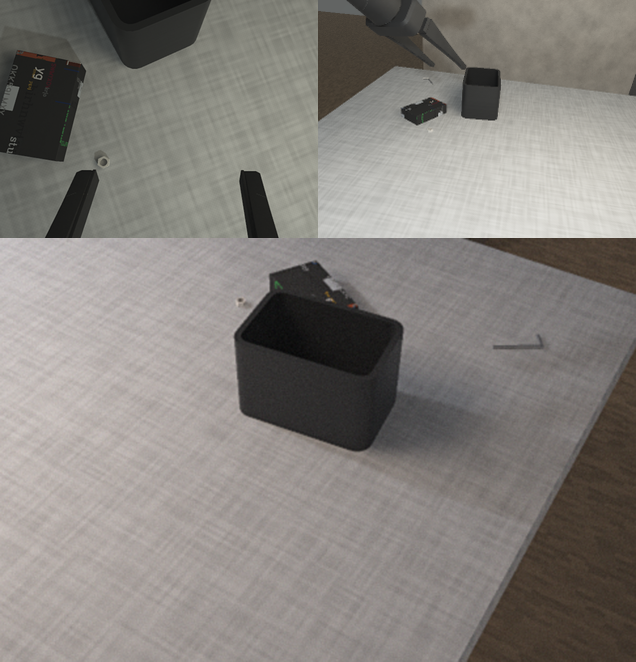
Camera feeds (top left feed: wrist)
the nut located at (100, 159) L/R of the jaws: left
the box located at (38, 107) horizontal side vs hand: left
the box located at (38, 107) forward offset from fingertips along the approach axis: 11 cm
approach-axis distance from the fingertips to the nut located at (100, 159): 10 cm
